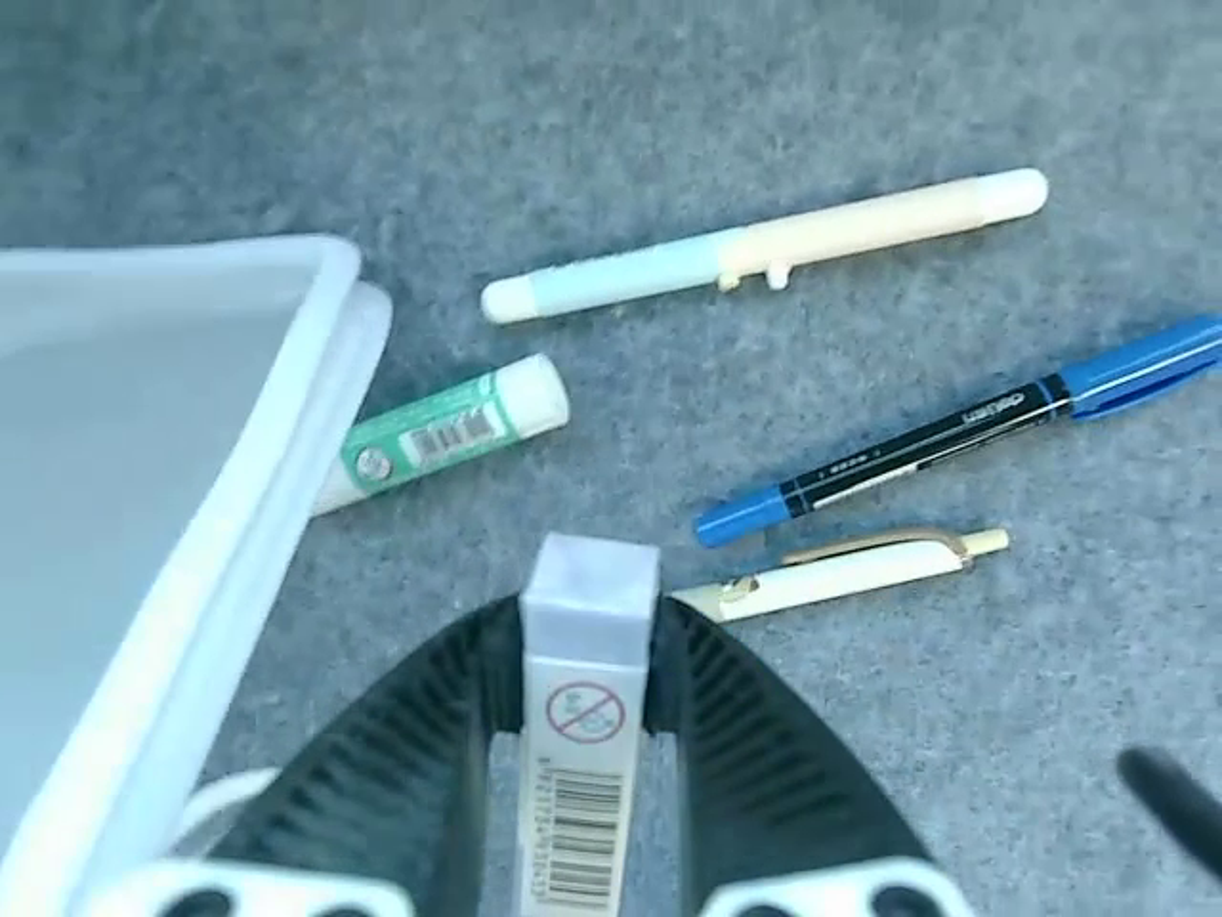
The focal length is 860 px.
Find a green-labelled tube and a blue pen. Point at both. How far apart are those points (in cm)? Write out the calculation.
Green-labelled tube: pixel (447, 436), depth ≈ 22.5 cm
Blue pen: pixel (953, 425), depth ≈ 22.0 cm
Gap across the image ≈ 13.0 cm
Depth gap = 22.5 - 22.0 = 0.5 cm
Distance = √(gap across the image² + depth gap²) = √(13.0² + 0.5²) = 13.0 cm
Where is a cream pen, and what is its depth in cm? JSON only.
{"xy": [841, 568], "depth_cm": 23.0}
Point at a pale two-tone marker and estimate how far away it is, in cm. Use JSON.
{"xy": [764, 247], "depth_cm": 21.5}
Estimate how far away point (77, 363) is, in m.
0.23
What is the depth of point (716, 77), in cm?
21.8
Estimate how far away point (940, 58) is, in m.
0.21
